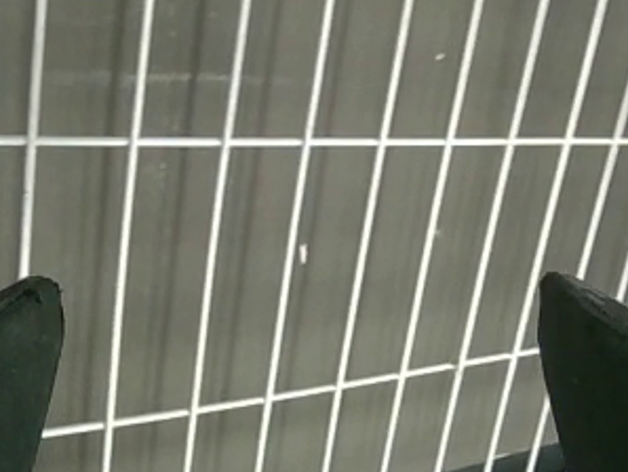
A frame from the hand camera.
The estimated depth of point (199, 51) from the camera is 259 millimeters.
The image puts point (612, 237) at a depth of 392 millimeters.
From point (605, 156) to point (489, 165) it is 69 millimeters.
Of the two, point (131, 249) and point (447, 420), the one nearest the camera is point (131, 249).
The distance of point (447, 420) from point (612, 237) is about 117 millimeters.
Measured in 3D, the distance from point (445, 350) to point (199, 51) is 177 millimeters.
